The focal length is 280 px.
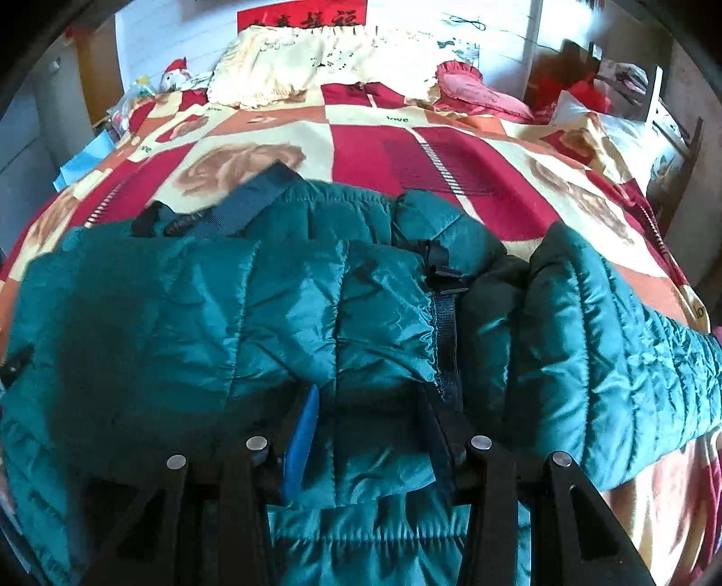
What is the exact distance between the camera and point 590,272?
0.108m

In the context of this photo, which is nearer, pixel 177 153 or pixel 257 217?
pixel 257 217

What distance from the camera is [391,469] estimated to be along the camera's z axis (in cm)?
9.8

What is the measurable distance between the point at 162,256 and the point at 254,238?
0.206ft

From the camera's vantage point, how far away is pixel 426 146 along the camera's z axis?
1.117 ft

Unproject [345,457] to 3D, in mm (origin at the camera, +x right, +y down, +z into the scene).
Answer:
(-7, 54, 99)

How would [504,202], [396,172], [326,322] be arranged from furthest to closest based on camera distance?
[396,172] → [504,202] → [326,322]

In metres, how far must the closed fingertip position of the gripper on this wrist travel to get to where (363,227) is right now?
0.103

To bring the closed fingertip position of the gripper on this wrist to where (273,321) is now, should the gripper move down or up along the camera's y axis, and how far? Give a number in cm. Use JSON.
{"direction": "up", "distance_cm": 3.6}

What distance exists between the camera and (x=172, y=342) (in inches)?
4.31

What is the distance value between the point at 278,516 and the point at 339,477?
34mm

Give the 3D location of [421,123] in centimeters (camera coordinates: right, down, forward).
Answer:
(14.6, -49.8, 56.6)

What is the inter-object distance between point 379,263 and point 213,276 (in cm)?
8.3

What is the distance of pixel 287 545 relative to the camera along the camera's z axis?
8.3 centimetres

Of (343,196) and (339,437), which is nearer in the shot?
(339,437)

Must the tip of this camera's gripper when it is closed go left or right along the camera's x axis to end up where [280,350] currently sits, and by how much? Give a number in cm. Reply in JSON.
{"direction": "left", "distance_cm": 3.7}

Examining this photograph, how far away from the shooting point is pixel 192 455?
91 mm

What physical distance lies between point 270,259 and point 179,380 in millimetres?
73

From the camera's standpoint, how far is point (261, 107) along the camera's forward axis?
61.1cm

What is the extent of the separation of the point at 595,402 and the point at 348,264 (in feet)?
0.446

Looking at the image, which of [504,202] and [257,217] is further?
[504,202]

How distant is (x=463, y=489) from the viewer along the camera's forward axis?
62 mm

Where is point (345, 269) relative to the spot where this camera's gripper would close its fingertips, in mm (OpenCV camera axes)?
(-10, -60, 1)

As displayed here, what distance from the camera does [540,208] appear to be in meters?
0.247

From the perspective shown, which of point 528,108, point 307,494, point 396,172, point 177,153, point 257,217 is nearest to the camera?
point 307,494

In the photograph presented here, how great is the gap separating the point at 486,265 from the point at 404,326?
76 millimetres

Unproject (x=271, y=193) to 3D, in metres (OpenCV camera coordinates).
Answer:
(-0.068, -0.093, 0.181)
